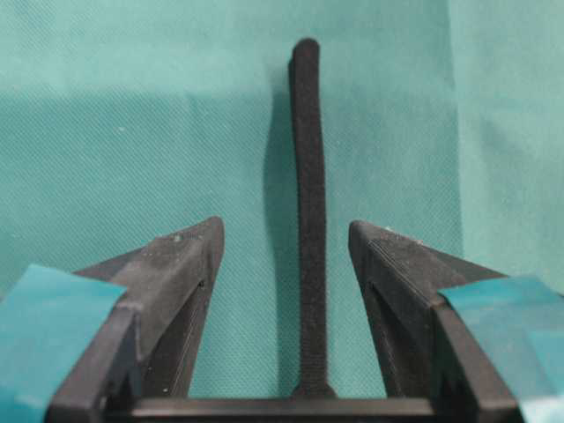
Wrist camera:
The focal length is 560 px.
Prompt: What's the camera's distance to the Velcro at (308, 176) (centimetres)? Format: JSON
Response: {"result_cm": 20.4}

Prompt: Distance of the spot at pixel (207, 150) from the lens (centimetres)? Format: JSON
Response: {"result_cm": 21.5}

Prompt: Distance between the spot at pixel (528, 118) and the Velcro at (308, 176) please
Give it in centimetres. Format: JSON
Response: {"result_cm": 9.4}

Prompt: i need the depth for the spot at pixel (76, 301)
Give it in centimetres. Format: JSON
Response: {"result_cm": 8.3}

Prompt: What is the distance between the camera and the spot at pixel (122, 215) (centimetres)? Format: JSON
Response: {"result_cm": 20.9}

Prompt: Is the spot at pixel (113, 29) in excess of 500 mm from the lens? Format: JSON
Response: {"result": false}

